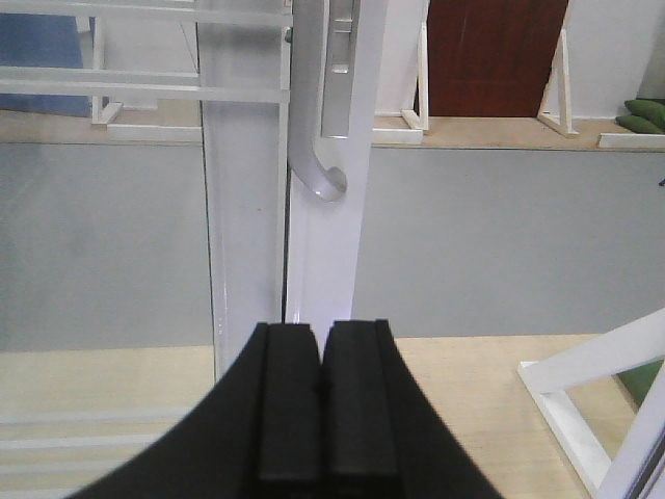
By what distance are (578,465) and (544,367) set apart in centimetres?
22.3

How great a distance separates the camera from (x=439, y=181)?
7.811 ft

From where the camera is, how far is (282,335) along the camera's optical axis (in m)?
0.108

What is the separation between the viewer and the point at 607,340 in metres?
1.028

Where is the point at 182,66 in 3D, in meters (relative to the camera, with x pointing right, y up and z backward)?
(-0.129, 0.147, -0.463)

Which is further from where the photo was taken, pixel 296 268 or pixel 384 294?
pixel 384 294

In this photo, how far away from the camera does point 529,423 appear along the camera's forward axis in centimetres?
118.3

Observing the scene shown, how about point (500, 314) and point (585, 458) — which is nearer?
point (585, 458)

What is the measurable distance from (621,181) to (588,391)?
1598mm

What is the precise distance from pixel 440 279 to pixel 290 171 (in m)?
1.296

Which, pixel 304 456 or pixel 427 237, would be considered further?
pixel 427 237

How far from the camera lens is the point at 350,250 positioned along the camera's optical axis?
1.865 ft

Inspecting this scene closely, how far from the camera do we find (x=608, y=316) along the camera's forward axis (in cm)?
161.5

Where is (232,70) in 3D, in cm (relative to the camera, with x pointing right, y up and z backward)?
(-8.5, 14.5, -46.8)

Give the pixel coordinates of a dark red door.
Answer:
(494,57)

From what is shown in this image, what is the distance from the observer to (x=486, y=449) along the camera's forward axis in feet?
3.668

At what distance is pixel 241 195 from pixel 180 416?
34.8 cm

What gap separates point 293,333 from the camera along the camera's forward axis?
110 millimetres
